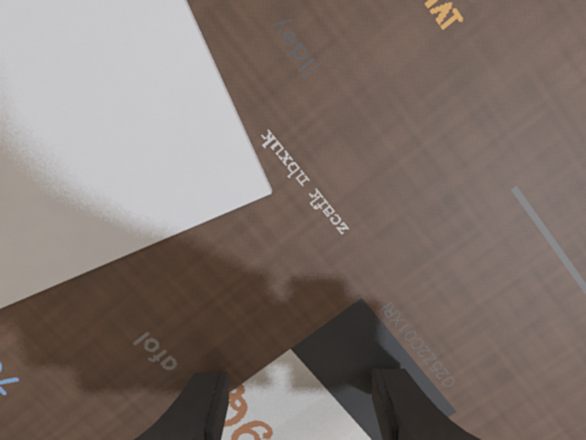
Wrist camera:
1. What's the distance to the spot at pixel [576, 288] from the camera position?
a: 25.9cm
b: 53.0cm
c: 12.6cm
c: 12.6cm
2. how far away is the tile seen at [109, 136] from the camera in this shot
a: 2.5cm
b: 11.5cm
c: 5.4cm
b: 11.5cm
3. Work out how far the tile seen at [109, 136] is from the spot at pixel [294, 133].
a: 4.2cm
b: 2.8cm
a: 4.2cm
4. How far would I have to move to get from the spot at pixel [453, 246] to the spot at pixel [341, 96] in a straight line?
a: 4.6cm
b: 7.5cm
a: 4.6cm
5. How far does the spot at pixel [287, 298] lie from the point of view of this shot?
a: 24.6cm
b: 12.8cm
b: 12.8cm
